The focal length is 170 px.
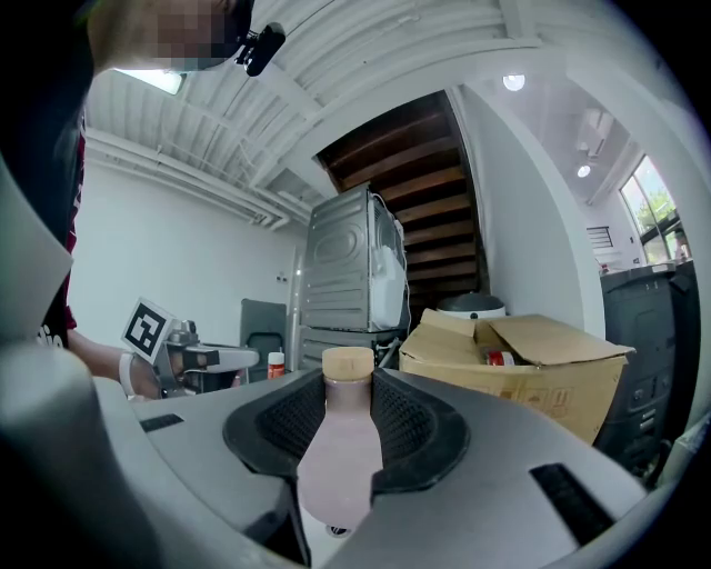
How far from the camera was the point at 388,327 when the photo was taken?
0.820 m

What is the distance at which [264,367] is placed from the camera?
1.808 meters

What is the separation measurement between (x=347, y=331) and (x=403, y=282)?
1.543 ft

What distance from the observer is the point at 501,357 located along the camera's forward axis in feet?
1.581

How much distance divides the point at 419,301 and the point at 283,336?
1.950 meters

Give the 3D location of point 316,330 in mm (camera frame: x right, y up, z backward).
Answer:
(-221, -265, -917)

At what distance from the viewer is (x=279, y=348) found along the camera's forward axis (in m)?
2.049

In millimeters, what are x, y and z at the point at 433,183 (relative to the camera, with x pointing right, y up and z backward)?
(717, 911, -1318)

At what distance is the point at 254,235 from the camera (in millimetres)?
2145

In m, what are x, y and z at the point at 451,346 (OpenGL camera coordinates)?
(0.346, -0.225, -0.535)

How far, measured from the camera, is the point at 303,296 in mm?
1019

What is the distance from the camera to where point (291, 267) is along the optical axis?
8.544 feet

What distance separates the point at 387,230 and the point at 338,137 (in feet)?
3.163

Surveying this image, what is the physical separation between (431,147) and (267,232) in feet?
7.639

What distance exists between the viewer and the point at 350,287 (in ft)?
2.746

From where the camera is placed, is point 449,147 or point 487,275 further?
point 487,275

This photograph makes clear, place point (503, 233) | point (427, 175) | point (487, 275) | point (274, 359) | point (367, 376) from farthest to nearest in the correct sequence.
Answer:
point (487, 275) → point (427, 175) → point (503, 233) → point (274, 359) → point (367, 376)

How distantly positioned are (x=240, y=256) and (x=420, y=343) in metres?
2.327

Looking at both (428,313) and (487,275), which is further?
(487,275)

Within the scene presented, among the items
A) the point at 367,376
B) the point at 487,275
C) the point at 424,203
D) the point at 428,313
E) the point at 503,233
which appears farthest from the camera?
the point at 487,275

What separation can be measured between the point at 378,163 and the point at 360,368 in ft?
5.888

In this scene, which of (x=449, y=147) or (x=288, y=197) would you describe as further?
(x=288, y=197)

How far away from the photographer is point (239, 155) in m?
1.361
